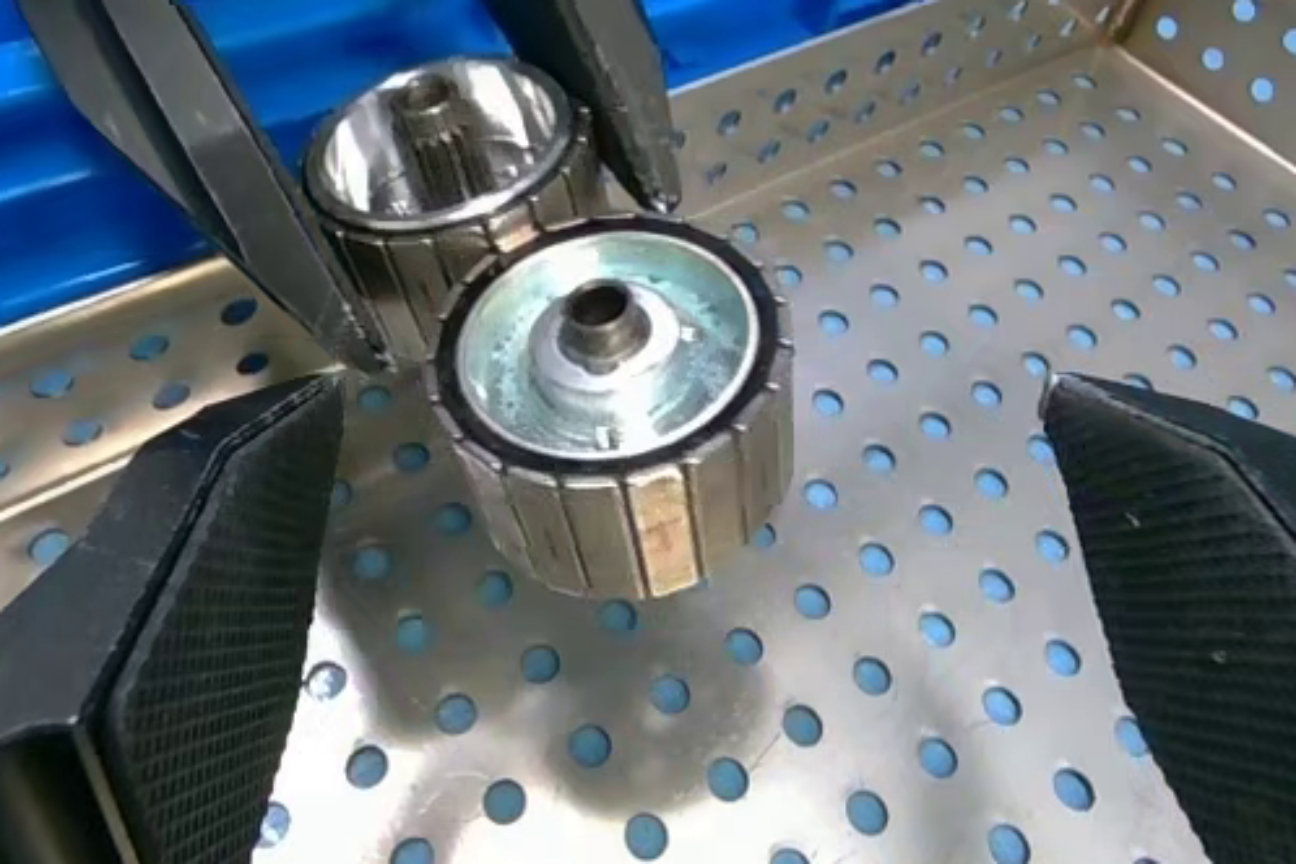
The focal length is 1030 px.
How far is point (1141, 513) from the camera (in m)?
0.084
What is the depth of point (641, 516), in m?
0.098
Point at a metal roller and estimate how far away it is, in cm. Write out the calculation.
Location: (612, 373)
Endpoints: (555, 230), (705, 576)
Size in pixels = √((705 - 555)² + (576 - 230)²) = 377 px
Real size ≈ 4.0 cm
Distance from the camera = focal length × real size / size in pixels = 1030 × 4.0 / 377 = 10.9 cm
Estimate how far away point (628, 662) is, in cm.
16.1
